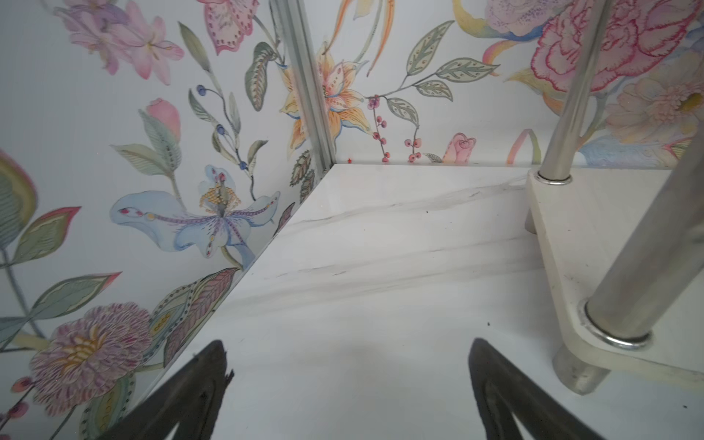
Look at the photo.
What's the z-distance of the spot at 409,181 from the camera?
Answer: 42.5 centimetres
How far off is the spot at 197,199 from whoever took this picture?
Answer: 31.9 centimetres
Give me the range from the camera to the spot at 61,279.
Answer: 21.4 centimetres
